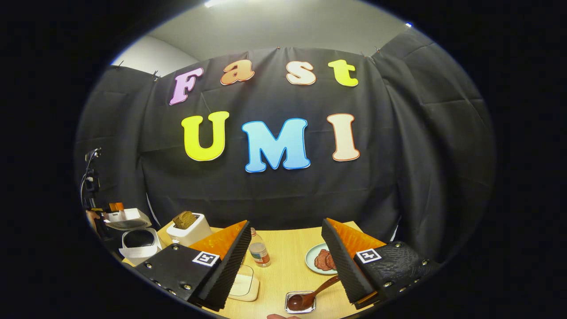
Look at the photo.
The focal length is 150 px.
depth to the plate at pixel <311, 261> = 16 in
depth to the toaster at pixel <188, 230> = 16 in
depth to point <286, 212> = 30 in
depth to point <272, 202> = 30 in
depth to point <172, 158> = 28 in
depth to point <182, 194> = 29 in
